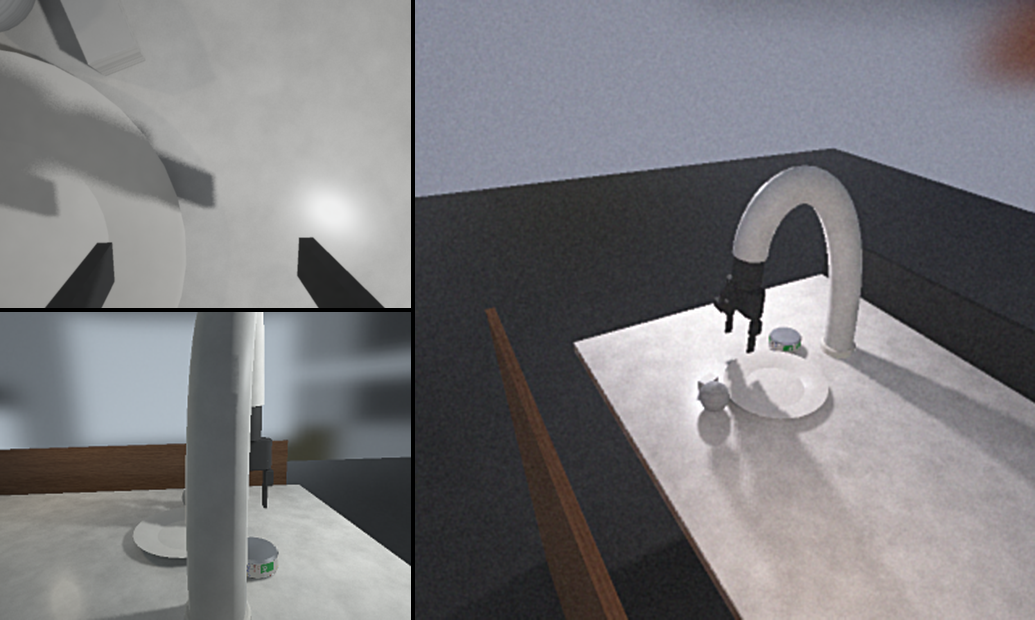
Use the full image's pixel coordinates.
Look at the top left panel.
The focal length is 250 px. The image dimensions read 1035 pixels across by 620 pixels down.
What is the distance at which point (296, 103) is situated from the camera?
17.0cm

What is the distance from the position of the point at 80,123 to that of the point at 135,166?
41 millimetres

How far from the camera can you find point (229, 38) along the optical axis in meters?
0.164

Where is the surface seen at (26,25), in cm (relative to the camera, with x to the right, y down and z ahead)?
(-11.2, -8.0, 15.7)

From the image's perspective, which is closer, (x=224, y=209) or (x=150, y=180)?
(x=150, y=180)

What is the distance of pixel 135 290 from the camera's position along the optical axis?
16.3 centimetres

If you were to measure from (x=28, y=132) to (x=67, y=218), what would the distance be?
0.198 feet

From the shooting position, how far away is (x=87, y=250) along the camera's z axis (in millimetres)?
166

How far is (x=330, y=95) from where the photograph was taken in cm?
17.1

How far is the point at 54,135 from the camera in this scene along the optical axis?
6.09 inches

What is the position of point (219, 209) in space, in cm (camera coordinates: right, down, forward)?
(1.0, 3.9, 17.3)

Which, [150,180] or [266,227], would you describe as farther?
[266,227]

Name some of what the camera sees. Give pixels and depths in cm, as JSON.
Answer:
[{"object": "plate", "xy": [72, 197], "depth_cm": 16.3}, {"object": "block", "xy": [102, 30], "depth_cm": 13.2}]

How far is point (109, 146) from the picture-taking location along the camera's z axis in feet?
0.499

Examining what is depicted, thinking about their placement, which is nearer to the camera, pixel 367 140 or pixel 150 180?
pixel 150 180

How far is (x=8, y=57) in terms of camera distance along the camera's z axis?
0.140 metres

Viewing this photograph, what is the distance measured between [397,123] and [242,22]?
12.8 centimetres

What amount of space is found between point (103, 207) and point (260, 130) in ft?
0.385
